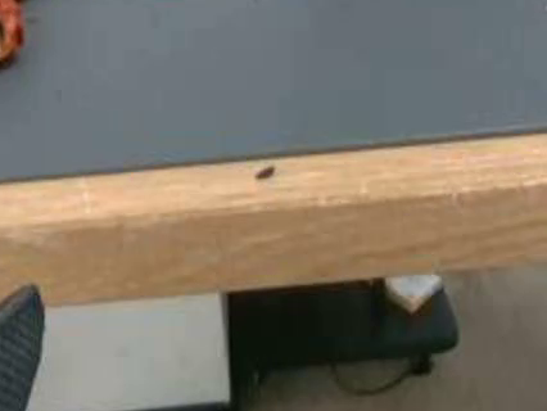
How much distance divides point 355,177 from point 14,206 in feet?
0.31

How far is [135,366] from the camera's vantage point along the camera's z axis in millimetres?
1095

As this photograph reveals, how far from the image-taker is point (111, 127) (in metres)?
0.20

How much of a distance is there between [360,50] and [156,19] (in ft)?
0.31

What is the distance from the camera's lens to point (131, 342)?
1.07m

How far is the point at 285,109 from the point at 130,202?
59 millimetres

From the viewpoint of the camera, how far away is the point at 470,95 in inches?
8.10

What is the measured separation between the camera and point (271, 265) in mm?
174

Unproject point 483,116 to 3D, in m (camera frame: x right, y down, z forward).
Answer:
(0.063, -0.020, 0.194)

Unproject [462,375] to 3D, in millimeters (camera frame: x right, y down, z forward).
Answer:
(357, 244, 1204)

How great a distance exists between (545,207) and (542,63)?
0.07 metres

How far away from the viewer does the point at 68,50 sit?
0.851ft

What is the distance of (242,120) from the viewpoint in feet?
0.66

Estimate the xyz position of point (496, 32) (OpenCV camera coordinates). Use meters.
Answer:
(0.084, -0.049, 0.245)

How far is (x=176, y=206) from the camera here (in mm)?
170

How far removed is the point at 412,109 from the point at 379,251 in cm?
4.4

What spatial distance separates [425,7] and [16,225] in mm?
181

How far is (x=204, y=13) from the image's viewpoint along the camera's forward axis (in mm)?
283
